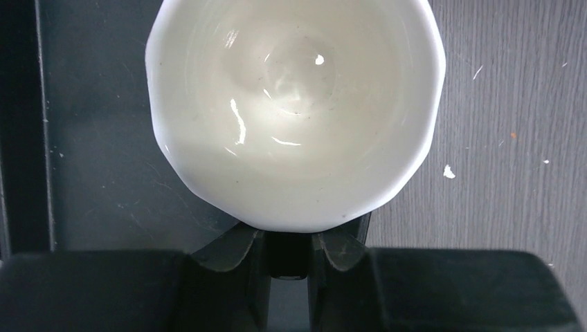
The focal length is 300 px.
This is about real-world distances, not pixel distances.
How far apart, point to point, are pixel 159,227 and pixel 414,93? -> 8 inches
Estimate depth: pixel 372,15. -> 4 inches
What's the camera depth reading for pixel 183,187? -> 8 inches
